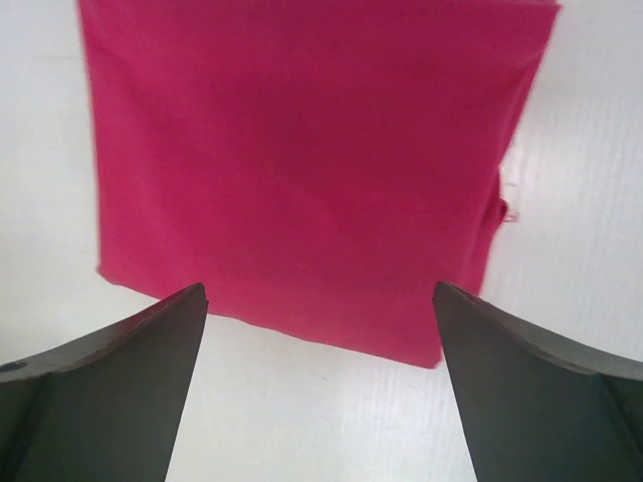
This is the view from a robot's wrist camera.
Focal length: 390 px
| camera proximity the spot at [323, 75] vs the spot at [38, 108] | The spot at [323, 75] |
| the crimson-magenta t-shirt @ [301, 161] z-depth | 21.6 cm |
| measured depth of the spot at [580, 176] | 22.7 cm |
